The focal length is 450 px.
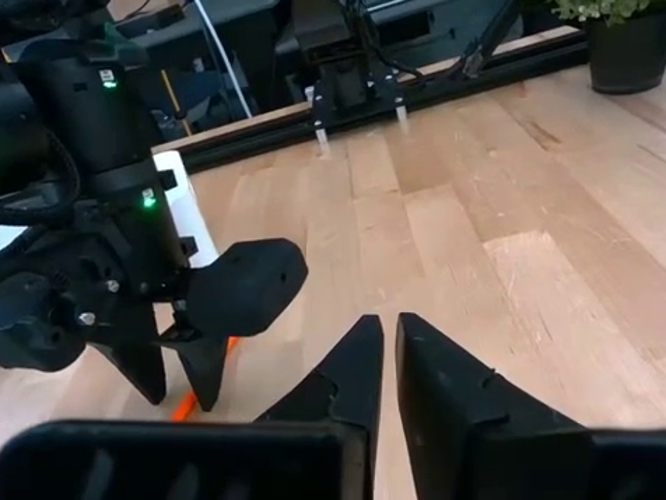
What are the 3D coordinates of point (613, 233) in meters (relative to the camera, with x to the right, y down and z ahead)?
(0.196, -0.012, 0.309)

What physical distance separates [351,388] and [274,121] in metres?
0.63

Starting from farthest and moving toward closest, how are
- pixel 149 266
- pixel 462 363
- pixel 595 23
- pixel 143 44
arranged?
pixel 143 44, pixel 595 23, pixel 149 266, pixel 462 363

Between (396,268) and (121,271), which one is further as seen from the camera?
(396,268)

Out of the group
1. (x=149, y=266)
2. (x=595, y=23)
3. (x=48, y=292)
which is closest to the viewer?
(x=48, y=292)

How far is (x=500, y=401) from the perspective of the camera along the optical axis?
6.4 cm

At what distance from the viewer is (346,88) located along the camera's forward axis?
1.903 feet

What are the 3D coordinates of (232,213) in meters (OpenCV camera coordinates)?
(-0.108, -0.039, 0.495)

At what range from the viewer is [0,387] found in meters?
0.36

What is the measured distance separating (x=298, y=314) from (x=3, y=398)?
240 millimetres

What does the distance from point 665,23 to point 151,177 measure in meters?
0.47

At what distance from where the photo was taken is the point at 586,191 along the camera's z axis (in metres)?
0.35

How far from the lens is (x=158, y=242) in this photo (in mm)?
232

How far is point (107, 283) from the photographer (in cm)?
21.3

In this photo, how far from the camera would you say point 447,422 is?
0.07 metres

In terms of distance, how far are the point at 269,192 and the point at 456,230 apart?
0.23 meters

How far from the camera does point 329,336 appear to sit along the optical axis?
308mm

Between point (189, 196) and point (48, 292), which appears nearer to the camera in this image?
point (48, 292)

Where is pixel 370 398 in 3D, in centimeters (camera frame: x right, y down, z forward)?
(0.5, 2.1, 6.5)

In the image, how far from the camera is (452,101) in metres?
0.58

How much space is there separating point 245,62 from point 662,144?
733 mm

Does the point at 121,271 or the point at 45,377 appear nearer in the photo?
the point at 121,271

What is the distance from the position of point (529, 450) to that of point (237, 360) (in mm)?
289
